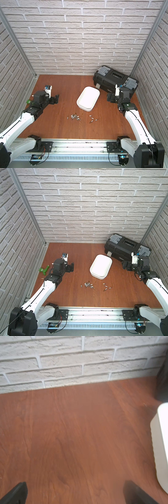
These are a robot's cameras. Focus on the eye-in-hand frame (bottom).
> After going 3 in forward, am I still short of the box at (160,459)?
yes
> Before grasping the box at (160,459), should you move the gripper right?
yes
